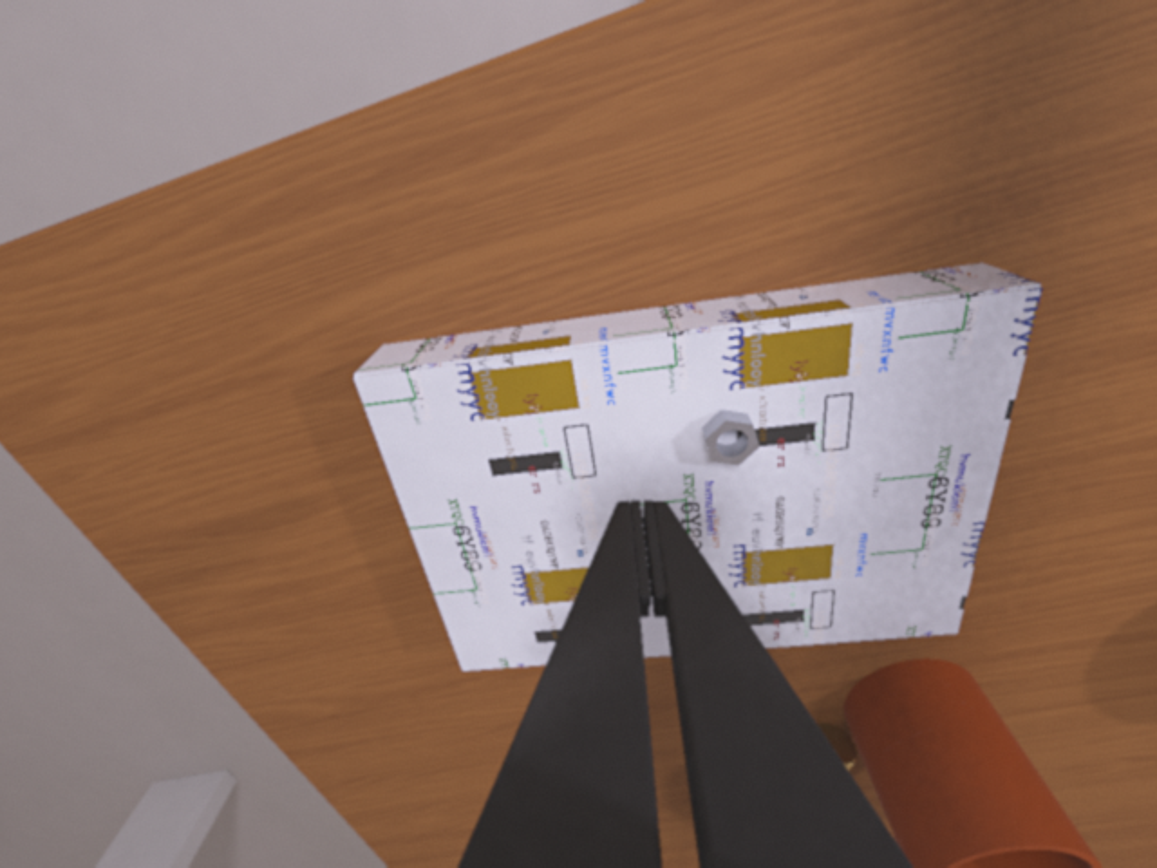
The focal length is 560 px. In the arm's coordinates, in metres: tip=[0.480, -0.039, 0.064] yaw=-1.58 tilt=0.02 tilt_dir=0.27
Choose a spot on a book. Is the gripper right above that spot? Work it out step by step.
Book: pixel (626, 420)
Spot straight below the gripper: (627, 383)
Error right in the picture ≈ -0.001 m
Error up in the picture ≈ -0.014 m
Picture right, in the arm's axes = (cos(yaw), sin(yaw)) = (cos(-1.58), sin(-1.58)) = (-0.009, -1.000)
Picture up, in the arm's axes = (-sin(yaw), cos(yaw)) = (1.000, -0.009)
Move = error right × picture right + error up × picture up = -0.001 × (-0.009, -1.000) + (-0.014) × (1.000, -0.009) = (-0.014, 0.001) m
Target = tip + move = (0.480, -0.039) + (-0.014, 0.001) = (0.466, -0.038) m
Distance to move = √((-0.014)² + 0.001²) = 0.014 m
Lined up (within 0.02 m)? 0.014 < 0.02, so yes
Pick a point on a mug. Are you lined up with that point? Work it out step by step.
Mug: pixel (955, 773)
Spot straight below the gripper: (627, 383)
Error right in the picture ≈ 0.144 m
Error up in the picture ≈ -0.172 m
Picture right, in the arm's axes = (cos(yaw), sin(yaw)) = (cos(-1.58), sin(-1.58)) = (-0.009, -1.000)
Picture up, in the arm's axes = (-sin(yaw), cos(yaw)) = (1.000, -0.009)
Move = error right × picture right + error up × picture up = 0.144 × (-0.009, -1.000) + (-0.172) × (1.000, -0.009) = (-0.173, -0.142) m
Target = tip + move = (0.480, -0.039) + (-0.173, -0.142) = (0.307, -0.181) m
Distance to move = √((-0.173)² + (-0.142)²) = 0.224 m
Lined up (within 0.02 m)? 0.224 ≥ 0.02, so no
